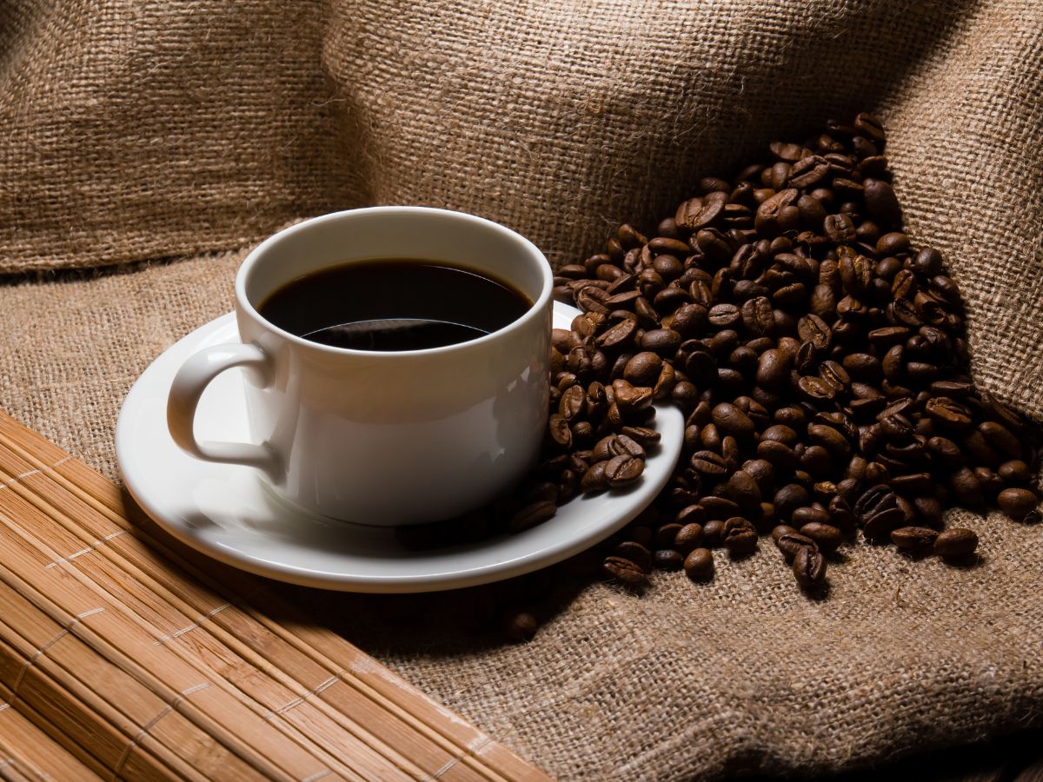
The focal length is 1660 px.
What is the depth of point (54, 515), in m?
0.44
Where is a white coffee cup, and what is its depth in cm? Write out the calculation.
Pixel: (376, 394)
Edges: (167, 419), (548, 347)
Span in the image = √((548 - 167)² + (419 - 347)²) = 388 px
Real span ≈ 9.8 cm
Distance = focal length × real span / span in the image = 1660 × 9.8 / 388 = 41.9 cm
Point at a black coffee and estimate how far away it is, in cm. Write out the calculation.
Pixel: (395, 304)
Edges: (259, 308), (530, 302)
Span in the image = √((530 - 259)² + (308 - 302)²) = 271 px
Real span ≈ 7.3 cm
Distance = focal length × real span / span in the image = 1660 × 7.3 / 271 = 44.7 cm
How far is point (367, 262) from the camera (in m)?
0.46
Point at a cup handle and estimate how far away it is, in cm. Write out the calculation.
Pixel: (194, 391)
Edges: (208, 347), (228, 463)
Span in the image = √((228 - 208)² + (463 - 347)²) = 118 px
Real span ≈ 2.9 cm
Distance = focal length × real span / span in the image = 1660 × 2.9 / 118 = 40.8 cm
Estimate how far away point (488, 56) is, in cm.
55.7
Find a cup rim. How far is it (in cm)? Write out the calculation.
Pixel: (397, 208)
Edges: (235, 283), (551, 281)
Span in the image = √((551 - 235)² + (283 - 281)²) = 316 px
Real span ≈ 8.0 cm
Distance = focal length × real span / span in the image = 1660 × 8.0 / 316 = 42.0 cm
